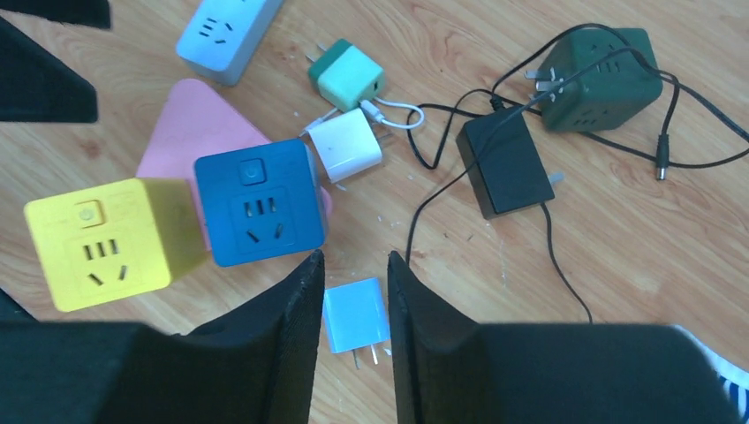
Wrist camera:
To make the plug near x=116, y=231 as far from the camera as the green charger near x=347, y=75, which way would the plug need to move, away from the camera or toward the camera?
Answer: away from the camera
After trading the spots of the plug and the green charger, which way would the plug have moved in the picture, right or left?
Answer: right
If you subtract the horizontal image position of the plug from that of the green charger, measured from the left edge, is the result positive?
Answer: yes
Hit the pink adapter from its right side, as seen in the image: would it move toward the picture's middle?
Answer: no
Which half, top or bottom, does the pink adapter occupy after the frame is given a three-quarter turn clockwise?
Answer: bottom
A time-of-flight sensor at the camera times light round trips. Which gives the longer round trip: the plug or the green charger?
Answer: the green charger
